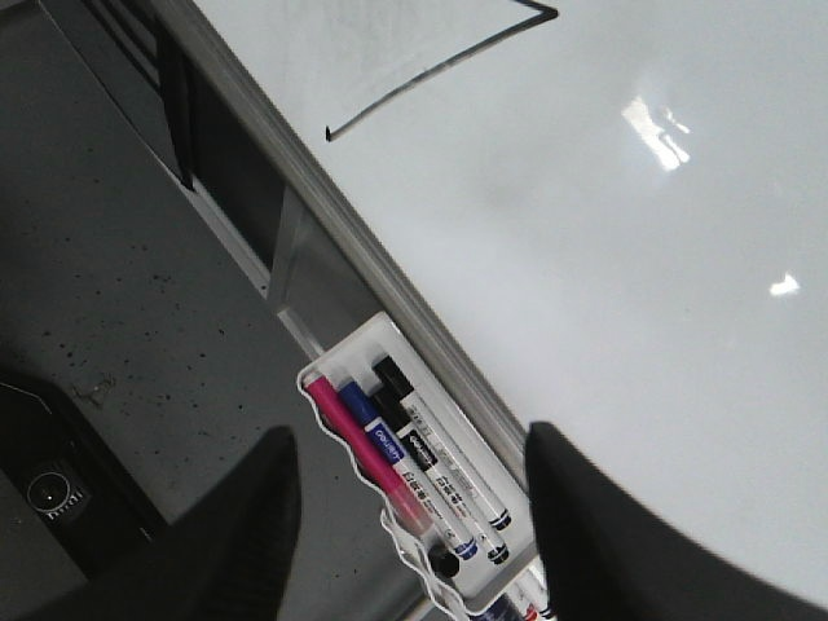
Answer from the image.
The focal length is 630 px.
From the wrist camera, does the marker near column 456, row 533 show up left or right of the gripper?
Right.

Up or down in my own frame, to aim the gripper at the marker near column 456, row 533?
Down.

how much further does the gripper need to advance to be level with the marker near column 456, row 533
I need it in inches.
9.7in.

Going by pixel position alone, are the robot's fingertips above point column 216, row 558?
Yes.

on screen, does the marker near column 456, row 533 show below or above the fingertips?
Below.

